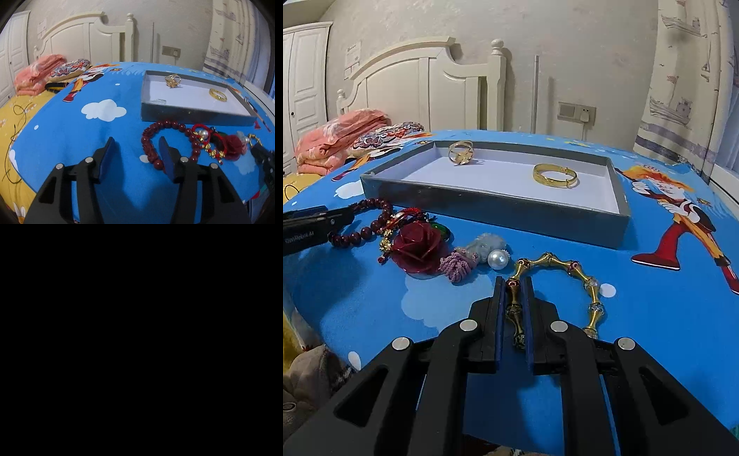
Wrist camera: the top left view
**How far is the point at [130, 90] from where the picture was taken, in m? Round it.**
Somewhere near 0.25 metres.

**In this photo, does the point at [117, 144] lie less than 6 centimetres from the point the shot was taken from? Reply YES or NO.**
NO.

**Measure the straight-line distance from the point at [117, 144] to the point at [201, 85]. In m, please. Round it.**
About 0.29 metres, straight-line.

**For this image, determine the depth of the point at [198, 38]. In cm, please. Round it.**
The camera is 68 centimetres from the point at [198, 38].

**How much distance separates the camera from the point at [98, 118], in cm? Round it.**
The depth is 16 centimetres.

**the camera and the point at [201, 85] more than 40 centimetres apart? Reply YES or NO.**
NO.

